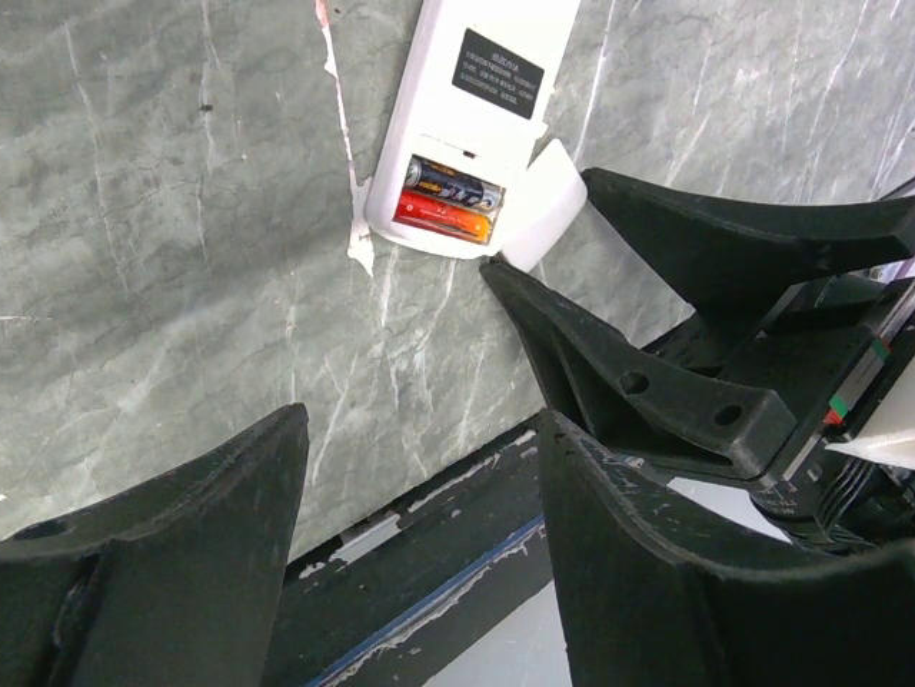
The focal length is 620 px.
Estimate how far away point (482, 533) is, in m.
0.312
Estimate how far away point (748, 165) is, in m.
0.348
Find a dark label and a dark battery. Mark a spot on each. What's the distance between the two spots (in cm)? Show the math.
Dark label: at (495, 75), depth ≈ 19.6 cm
Dark battery: at (432, 178), depth ≈ 20.0 cm
Offset in the image plane ≈ 3.8 cm
Depth offset = 20.0 - 19.6 = 0.4 cm
Total distance = sqrt(offset in the image plane^2 + depth offset^2) = sqrt(3.8^2 + 0.4^2) = 3.8 cm
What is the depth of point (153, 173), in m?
0.161
